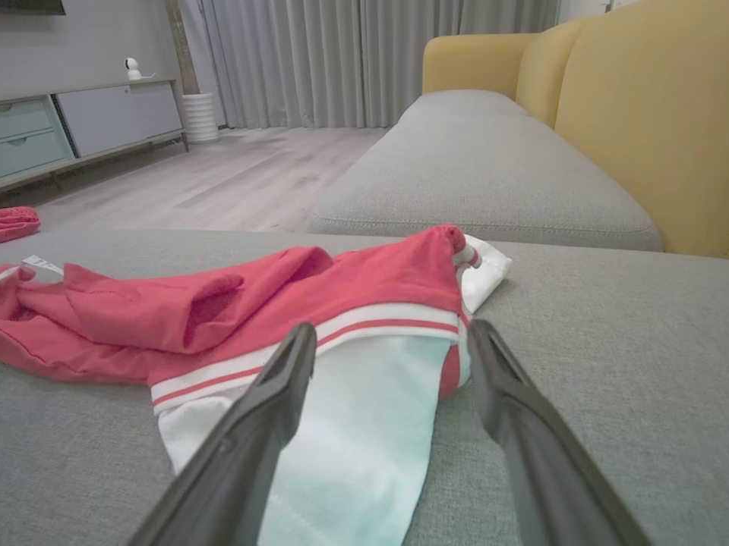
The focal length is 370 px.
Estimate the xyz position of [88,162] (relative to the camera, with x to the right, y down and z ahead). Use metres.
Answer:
(-1.800, -0.718, 2.557)

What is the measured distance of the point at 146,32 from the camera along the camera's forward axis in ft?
9.512

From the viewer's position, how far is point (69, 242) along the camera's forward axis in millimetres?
446

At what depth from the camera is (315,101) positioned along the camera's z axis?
362.6 centimetres

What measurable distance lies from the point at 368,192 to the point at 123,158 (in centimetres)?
287.2

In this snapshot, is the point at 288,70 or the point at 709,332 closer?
the point at 709,332

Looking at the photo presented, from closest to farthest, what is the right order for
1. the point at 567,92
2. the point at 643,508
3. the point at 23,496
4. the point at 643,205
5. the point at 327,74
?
the point at 643,508, the point at 23,496, the point at 643,205, the point at 567,92, the point at 327,74

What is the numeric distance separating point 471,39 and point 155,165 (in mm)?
2188

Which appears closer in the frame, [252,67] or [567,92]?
[567,92]

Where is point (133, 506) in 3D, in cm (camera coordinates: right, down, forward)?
(-10.0, 10.0, 15.5)

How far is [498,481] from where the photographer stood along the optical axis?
0.151m

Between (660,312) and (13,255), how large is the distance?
0.625 meters

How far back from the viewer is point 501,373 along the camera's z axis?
3.18 inches

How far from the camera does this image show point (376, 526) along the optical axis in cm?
13.8

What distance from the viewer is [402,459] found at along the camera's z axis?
15.7cm

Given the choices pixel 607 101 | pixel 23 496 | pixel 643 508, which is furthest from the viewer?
pixel 607 101

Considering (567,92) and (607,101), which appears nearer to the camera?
(607,101)

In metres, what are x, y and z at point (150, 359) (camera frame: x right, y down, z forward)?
(-0.116, 0.048, 0.205)

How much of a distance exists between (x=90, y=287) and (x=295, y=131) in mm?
3578

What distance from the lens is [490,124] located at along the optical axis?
3.668 feet

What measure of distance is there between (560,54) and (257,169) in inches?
65.34

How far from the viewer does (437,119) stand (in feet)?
4.095

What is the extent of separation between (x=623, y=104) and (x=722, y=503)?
852 mm
